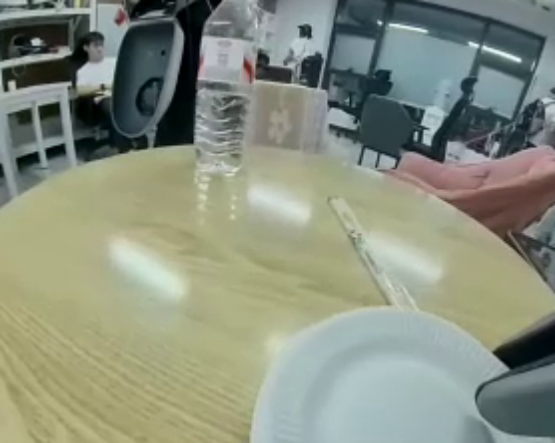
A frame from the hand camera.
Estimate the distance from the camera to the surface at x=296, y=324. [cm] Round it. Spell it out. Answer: Seventeen centimetres
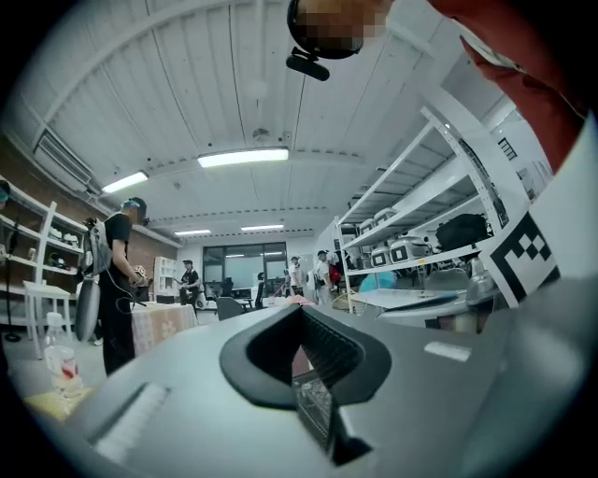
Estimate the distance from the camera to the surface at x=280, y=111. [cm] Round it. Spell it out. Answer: One hundred thirty-nine centimetres
